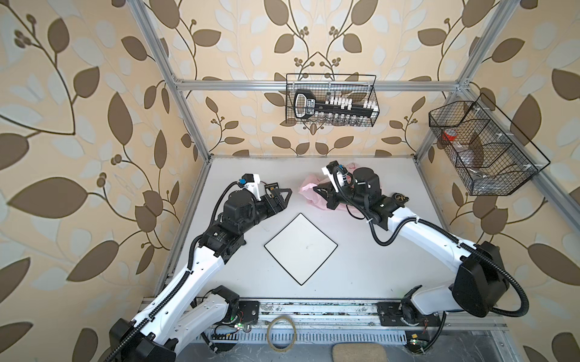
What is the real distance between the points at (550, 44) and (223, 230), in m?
1.010
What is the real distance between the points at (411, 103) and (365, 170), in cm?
60.0
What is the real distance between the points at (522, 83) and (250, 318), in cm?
114.8
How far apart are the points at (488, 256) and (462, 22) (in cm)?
80.8
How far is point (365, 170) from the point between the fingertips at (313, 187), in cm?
20.6
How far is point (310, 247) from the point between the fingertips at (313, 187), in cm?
27.5
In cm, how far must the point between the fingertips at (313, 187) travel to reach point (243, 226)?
29.0
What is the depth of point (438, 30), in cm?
79.6
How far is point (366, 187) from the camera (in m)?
0.605
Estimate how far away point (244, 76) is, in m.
0.925
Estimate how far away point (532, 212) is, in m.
0.656
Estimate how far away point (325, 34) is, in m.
0.805
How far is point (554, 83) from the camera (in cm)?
60.4
